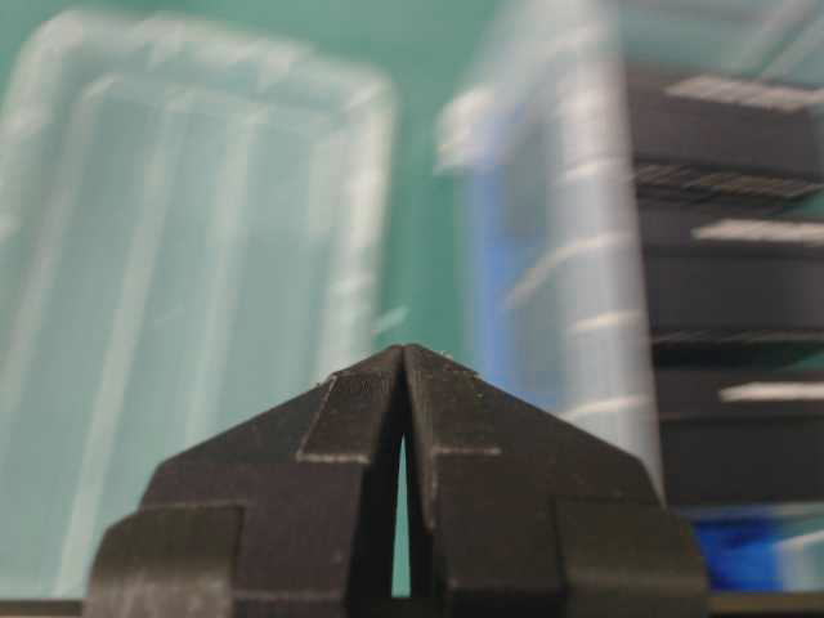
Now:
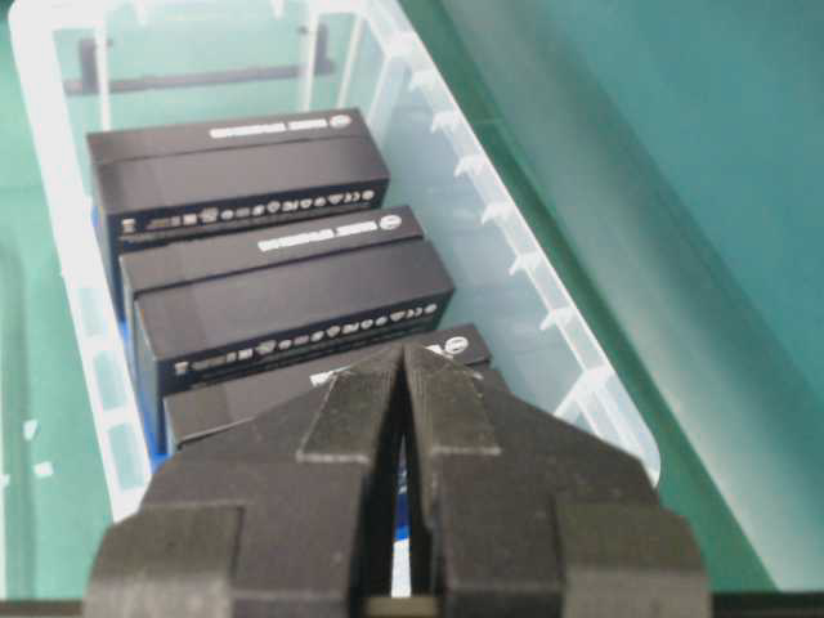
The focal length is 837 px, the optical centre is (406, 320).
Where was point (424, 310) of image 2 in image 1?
out of view
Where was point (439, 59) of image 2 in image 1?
out of view
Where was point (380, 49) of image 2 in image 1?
out of view
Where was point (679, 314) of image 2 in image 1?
out of view
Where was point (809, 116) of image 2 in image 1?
out of view
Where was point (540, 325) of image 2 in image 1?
out of view
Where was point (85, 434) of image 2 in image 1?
[448, 336]
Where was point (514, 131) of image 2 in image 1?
out of view
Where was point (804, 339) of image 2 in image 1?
out of view
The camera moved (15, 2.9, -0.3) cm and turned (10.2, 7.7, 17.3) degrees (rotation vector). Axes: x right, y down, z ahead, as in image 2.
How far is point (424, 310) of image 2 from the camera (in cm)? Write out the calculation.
In image 1: out of view, so can't triangulate
Depth by eye ≈ 41.7 cm
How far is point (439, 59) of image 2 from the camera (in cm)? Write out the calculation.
In image 1: out of view, so can't triangulate
Depth by eye ≈ 70.6 cm
